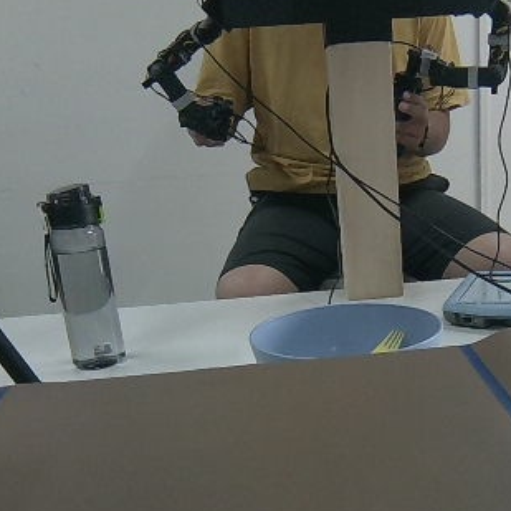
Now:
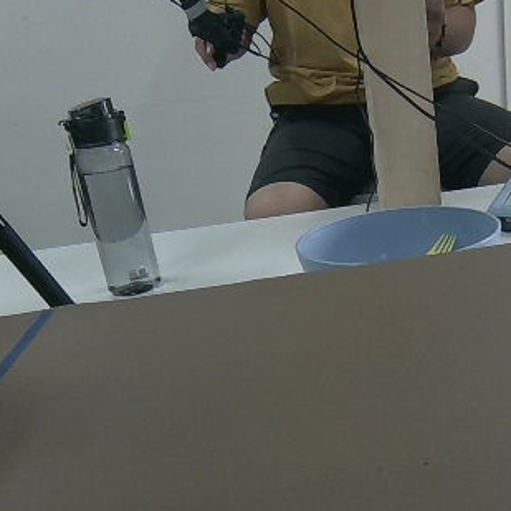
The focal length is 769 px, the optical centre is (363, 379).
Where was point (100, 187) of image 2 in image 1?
[71, 266]
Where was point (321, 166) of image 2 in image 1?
[293, 251]
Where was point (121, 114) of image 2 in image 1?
[97, 200]
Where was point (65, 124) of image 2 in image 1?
[43, 206]
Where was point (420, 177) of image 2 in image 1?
[384, 269]
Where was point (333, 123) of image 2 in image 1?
[307, 210]
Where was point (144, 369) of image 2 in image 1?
[84, 453]
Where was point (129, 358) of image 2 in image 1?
[72, 441]
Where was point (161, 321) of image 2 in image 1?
[108, 406]
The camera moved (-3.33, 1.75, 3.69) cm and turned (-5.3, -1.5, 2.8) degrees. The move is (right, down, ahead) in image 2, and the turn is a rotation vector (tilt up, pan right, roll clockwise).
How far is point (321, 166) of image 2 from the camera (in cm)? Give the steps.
Same point in image 1: (293, 251)
Lens distortion: small
Without the rotation = (293, 251) rotated by (5.3, 1.5, -2.8) degrees = (304, 180)
Disparity in x = 304 - 321 = -17 px
Pixels from centre = 304 - 363 = -59 px
Depth = (focal length * move right - pixels from centre * move ahead) / disparity = (769 * (-3.33) - (-59) * 3.69) / (-17) = (-2560.77 - (-217.71)) / (-17) = -2343.06 / (-17) = 137.8 cm
